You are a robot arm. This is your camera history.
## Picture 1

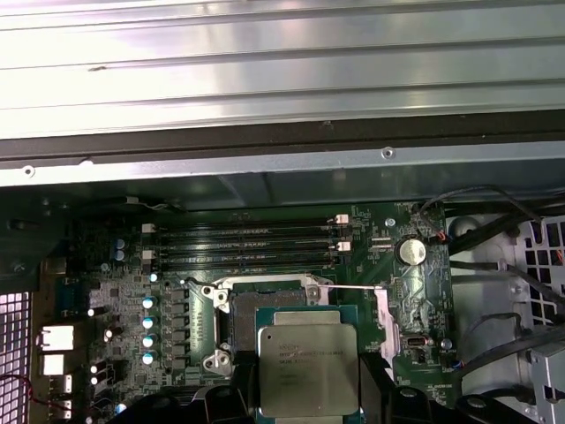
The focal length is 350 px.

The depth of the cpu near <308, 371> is 0.140 m.
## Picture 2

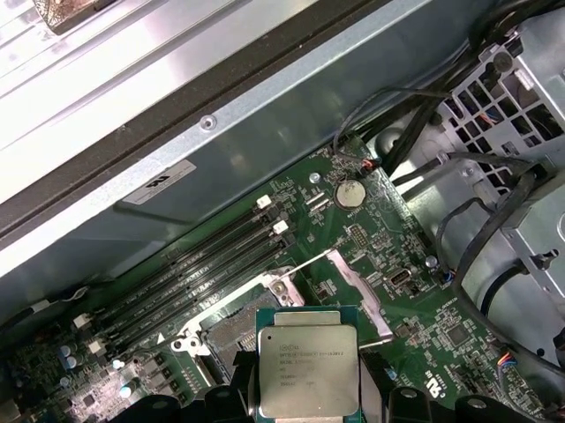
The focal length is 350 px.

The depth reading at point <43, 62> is 0.286 m.
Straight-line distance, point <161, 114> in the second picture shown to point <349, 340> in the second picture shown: 0.116 m.
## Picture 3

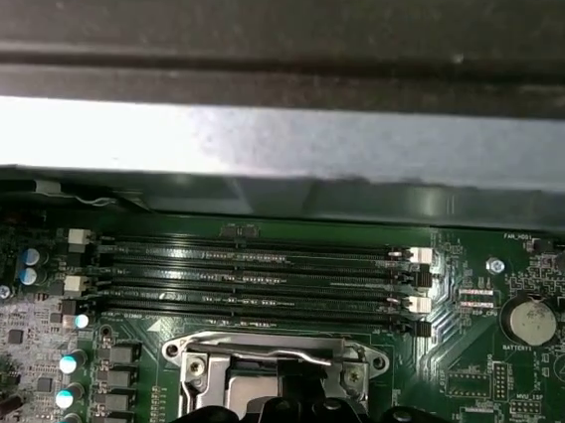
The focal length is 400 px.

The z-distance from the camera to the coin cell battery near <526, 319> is 0.176 m.
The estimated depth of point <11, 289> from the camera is 0.181 m.
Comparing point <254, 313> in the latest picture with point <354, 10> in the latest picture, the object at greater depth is point <254, 313> in the latest picture.
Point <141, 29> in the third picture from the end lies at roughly 0.324 m from the camera.
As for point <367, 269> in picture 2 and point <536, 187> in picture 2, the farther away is point <367, 269> in picture 2.
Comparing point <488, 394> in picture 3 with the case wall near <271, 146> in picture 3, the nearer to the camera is the case wall near <271, 146> in picture 3.
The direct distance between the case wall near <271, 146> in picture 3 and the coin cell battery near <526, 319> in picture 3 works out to 0.185 m.
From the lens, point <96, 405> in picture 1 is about 0.262 m away.
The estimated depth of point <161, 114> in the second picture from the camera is 0.103 m.
